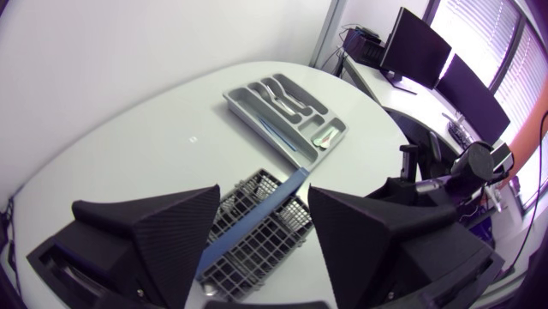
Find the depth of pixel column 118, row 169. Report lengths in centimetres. 40.6 centimetres from the camera.
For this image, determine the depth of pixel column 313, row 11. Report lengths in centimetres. Maybe 101.3 centimetres.
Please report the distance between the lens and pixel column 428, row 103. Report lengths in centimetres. I'd say 118.3 centimetres.
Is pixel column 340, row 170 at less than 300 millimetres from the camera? nope
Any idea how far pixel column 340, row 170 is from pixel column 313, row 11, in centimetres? My estimate is 101.9 centimetres.
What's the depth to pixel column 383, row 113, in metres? That's 0.837 metres.
